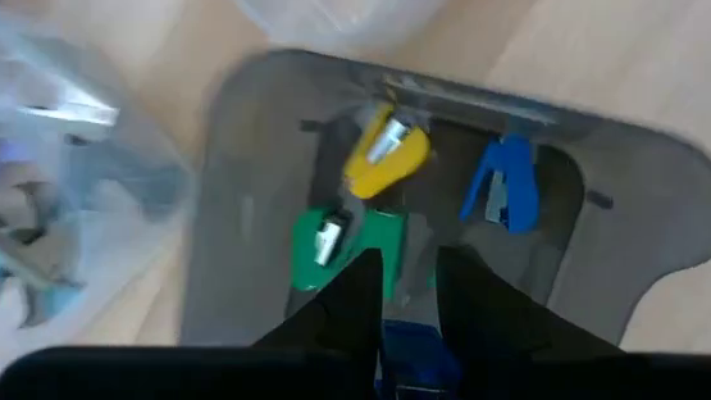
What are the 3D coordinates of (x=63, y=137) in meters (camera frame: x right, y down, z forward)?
(-0.148, -0.032, 0.212)

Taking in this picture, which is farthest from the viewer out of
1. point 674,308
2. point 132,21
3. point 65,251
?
point 65,251

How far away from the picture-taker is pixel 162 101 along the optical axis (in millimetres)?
216

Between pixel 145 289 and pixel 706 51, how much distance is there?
0.963 ft

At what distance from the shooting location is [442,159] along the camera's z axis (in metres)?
0.188

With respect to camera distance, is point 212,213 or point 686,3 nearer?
point 686,3

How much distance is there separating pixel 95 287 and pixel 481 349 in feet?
0.820

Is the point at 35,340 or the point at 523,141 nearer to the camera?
the point at 523,141

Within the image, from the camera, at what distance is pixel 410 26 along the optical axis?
0.181 m

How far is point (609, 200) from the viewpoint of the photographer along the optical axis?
0.175 meters

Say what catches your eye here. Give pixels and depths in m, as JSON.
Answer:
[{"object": "tray", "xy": [244, 227], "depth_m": 0.218}]

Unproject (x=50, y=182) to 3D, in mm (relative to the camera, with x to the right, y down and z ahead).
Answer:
(-167, -10, 231)

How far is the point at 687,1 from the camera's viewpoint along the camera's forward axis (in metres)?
0.155

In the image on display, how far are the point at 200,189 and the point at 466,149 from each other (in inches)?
5.40

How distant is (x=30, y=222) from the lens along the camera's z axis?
225mm

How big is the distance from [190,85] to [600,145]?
19.5 cm

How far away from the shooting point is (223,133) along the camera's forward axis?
21.1cm

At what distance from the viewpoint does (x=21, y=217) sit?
22.3cm
